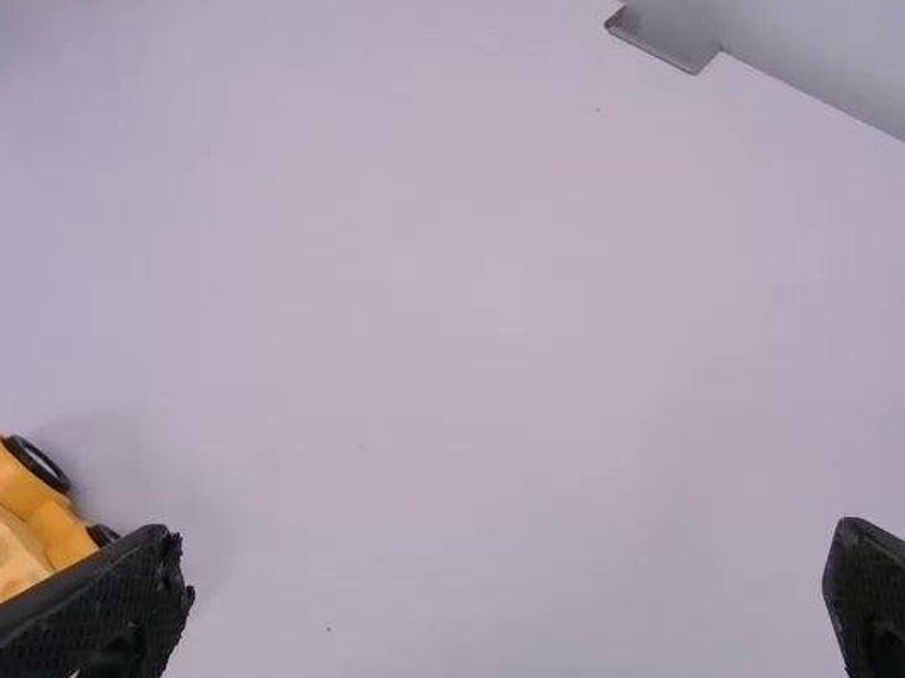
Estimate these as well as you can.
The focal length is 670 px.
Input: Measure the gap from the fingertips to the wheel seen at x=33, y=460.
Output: approximately 7.9 inches
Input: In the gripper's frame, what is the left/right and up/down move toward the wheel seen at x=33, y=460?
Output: left by 6.2 inches / down by 2.6 inches
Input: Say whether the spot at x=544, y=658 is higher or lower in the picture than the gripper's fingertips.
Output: lower
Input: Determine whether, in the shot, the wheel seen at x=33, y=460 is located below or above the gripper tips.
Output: above
